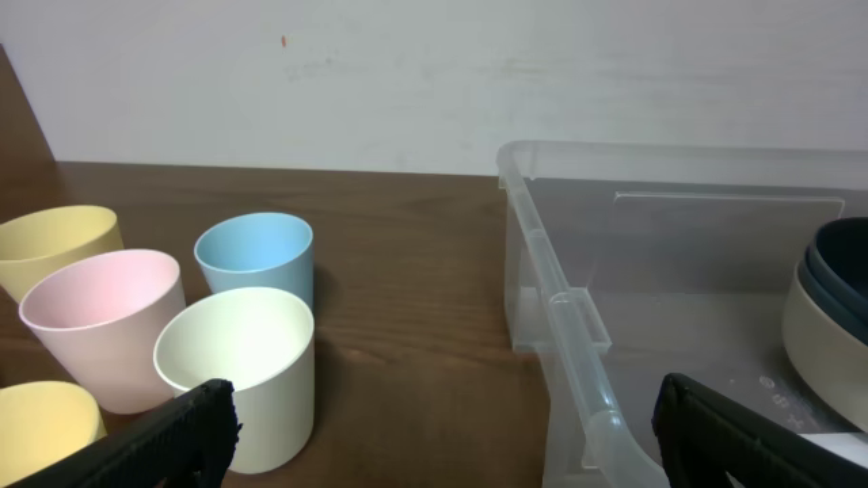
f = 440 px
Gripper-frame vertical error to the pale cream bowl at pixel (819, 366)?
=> Go 11.9 centimeters down.
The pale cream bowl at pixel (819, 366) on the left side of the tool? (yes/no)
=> No
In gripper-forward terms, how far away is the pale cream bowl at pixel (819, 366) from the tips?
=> Still 14.4 centimeters.
